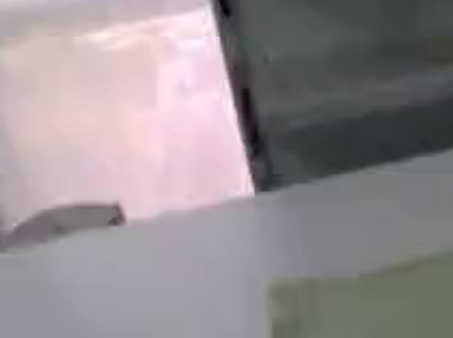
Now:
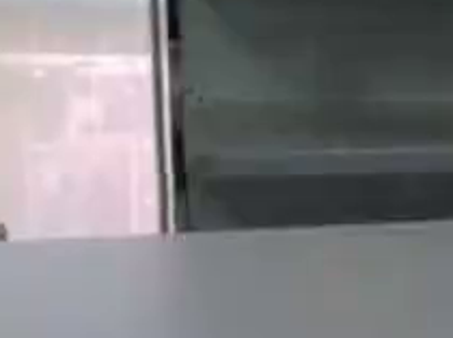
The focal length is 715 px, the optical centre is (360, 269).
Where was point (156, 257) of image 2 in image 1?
[233, 219]
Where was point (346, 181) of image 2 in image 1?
[413, 107]
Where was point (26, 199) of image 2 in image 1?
[132, 173]
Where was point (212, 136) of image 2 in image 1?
[279, 92]
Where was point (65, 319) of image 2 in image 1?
[169, 281]
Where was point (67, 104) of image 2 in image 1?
[151, 81]
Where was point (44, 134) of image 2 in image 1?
[136, 112]
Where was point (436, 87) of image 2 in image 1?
out of view
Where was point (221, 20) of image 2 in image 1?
out of view
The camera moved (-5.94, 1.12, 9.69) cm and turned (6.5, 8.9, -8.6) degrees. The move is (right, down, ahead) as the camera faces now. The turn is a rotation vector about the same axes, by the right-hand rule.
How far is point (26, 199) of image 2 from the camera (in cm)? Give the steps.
In image 1: (132, 173)
Lens distortion: small
With the camera's turn undone = (132, 173) rotated by (-6.5, -8.9, 8.6) degrees = (18, 208)
Parallax in y = 208 - 199 = 9 px, too small to triangulate
Depth ~ 156.8 cm
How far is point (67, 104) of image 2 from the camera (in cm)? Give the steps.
In image 1: (151, 81)
Lens distortion: small
With the camera's turn undone = (151, 81) rotated by (-6.5, -8.9, 8.6) degrees = (58, 119)
Parallax in y = 119 - 104 = 15 px
Pixels from centre = 119 - 269 = -150 px
Depth = (focal length * move down - pixels from centre * move ahead) / parallax = (715 * 1.12 - (-150) * 9.69) / 15 = (800.8 - (-1453.5)) / 15 = 2254.3 / 15 = 150.3 cm
